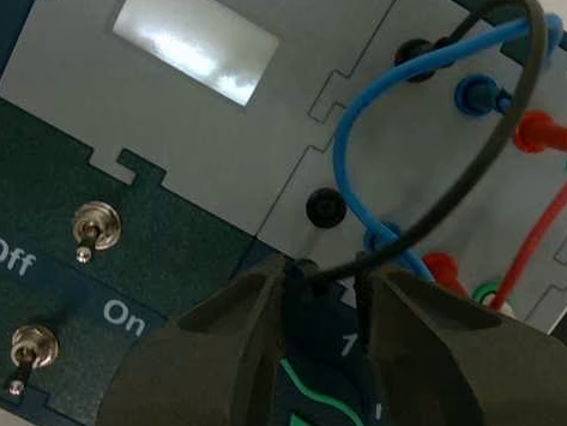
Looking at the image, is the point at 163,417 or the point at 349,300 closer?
the point at 163,417

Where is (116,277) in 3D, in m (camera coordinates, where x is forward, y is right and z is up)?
(0.184, -0.059, -0.023)

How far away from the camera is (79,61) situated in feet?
0.538

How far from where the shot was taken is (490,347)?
82 millimetres

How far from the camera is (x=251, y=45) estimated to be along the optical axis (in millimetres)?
161

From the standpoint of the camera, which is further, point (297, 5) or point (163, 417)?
point (297, 5)

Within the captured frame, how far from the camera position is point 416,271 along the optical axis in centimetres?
17.3

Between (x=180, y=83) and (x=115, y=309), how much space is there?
0.084 meters

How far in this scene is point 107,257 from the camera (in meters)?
0.182

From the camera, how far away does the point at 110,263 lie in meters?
0.182

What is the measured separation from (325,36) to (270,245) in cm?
7.2

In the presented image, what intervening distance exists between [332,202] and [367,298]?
52 mm

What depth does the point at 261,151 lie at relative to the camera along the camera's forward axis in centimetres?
17.0

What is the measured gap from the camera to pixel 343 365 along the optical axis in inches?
7.52

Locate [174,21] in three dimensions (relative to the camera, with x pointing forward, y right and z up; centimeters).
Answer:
(16.0, -3.5, 6.2)

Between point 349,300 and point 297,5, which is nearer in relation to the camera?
point 297,5

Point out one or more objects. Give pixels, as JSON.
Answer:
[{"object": "looped black wire", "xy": [470, 179]}]
